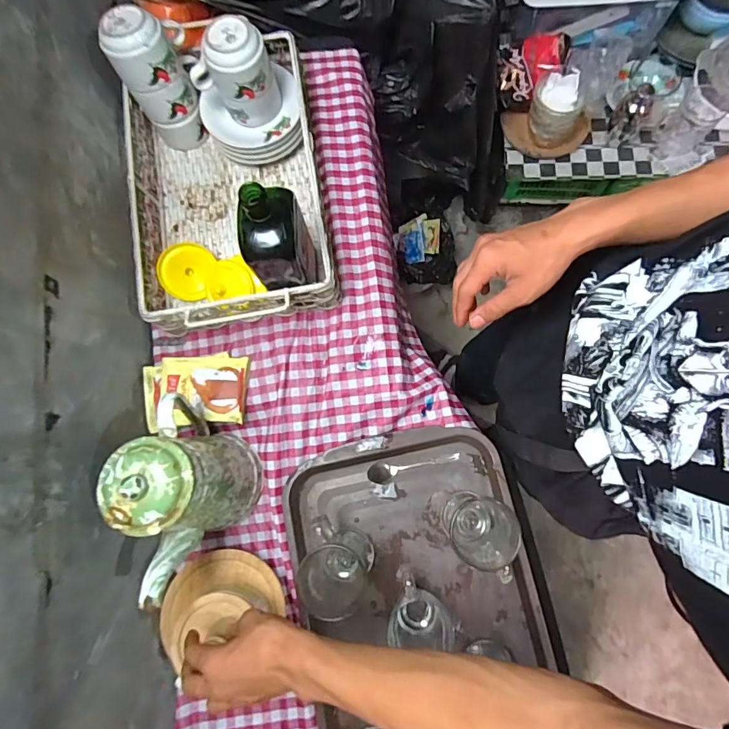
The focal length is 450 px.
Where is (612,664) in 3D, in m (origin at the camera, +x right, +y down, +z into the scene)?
(0.625, 0.756, 1.115)

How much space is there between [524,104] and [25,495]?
115.6 cm

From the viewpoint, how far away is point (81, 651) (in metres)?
0.448

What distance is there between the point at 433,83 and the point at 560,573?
120.9 cm

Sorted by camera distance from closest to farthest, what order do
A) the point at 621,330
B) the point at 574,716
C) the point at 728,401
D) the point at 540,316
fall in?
the point at 728,401 → the point at 574,716 → the point at 621,330 → the point at 540,316

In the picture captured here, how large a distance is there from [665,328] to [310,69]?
2.244 ft

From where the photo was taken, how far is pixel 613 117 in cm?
97.8

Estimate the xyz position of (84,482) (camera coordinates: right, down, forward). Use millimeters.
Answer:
(-291, 123, 489)

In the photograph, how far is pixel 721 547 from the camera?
0.234m

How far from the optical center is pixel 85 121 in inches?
23.30

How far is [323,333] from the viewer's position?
0.654 m

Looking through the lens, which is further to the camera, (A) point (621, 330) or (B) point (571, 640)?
(B) point (571, 640)

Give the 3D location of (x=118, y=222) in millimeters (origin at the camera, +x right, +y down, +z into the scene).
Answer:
(-331, -192, 629)

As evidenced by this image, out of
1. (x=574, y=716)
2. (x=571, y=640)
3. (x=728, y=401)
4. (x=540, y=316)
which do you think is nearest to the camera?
(x=728, y=401)

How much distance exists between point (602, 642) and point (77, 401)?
51.38 inches

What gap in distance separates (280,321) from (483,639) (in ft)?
1.649

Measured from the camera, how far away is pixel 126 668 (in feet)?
1.650

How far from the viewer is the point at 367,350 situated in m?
0.637

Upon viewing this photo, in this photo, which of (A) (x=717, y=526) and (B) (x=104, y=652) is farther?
(B) (x=104, y=652)

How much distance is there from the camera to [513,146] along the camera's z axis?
1.064 metres

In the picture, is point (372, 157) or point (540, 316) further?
point (372, 157)

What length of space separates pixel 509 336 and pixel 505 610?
369 millimetres

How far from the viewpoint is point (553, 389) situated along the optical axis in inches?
17.49
